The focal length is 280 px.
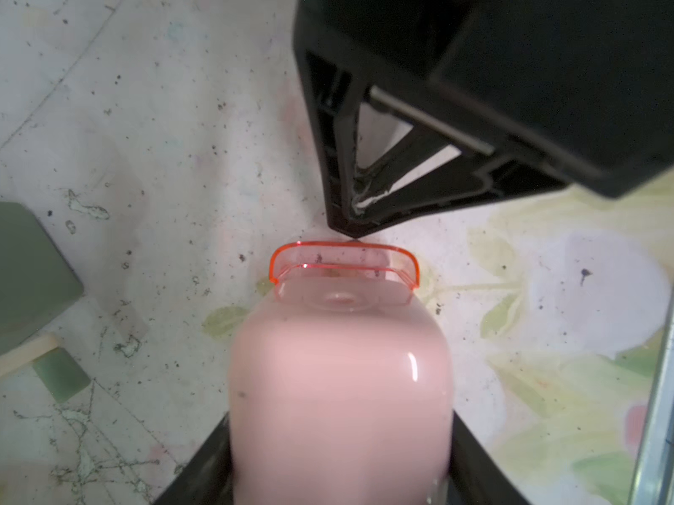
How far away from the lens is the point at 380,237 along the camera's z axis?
0.450 feet

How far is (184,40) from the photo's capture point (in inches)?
5.07

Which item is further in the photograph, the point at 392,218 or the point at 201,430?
the point at 201,430

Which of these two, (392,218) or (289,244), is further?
(289,244)

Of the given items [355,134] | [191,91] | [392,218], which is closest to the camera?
[355,134]

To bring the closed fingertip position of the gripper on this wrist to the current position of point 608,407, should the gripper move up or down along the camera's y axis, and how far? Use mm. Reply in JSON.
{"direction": "down", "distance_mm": 27}

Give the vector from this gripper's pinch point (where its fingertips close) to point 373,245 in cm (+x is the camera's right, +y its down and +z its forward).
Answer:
(1.7, -5.1, 4.1)

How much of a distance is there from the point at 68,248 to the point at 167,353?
2.67 inches

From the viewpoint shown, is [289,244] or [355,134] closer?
[355,134]

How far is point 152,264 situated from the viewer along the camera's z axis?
0.140 m

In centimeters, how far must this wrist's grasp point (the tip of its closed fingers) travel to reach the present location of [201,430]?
9.5

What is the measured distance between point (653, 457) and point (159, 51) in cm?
31.1

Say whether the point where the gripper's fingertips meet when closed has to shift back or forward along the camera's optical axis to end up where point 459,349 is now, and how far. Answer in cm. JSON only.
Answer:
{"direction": "forward", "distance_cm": 4.6}

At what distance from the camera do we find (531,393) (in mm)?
145

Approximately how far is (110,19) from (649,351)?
30.1cm

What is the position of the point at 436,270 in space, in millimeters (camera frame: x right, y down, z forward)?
(49, 8, 139)

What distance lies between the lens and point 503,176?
68 millimetres

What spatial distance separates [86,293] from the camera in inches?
5.58

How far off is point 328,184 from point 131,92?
112mm

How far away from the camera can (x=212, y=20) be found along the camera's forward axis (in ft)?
0.419

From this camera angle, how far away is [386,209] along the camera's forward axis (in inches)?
3.92

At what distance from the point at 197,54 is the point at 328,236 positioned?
99mm

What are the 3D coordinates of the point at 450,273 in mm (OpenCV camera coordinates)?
(56, 9, 139)

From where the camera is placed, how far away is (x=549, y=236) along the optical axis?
5.39 inches

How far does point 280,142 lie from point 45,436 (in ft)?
0.611

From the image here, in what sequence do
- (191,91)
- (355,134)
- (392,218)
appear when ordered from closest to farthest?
1. (355,134)
2. (392,218)
3. (191,91)

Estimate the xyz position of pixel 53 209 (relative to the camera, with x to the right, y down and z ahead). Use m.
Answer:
(-0.137, -0.020, 0.138)
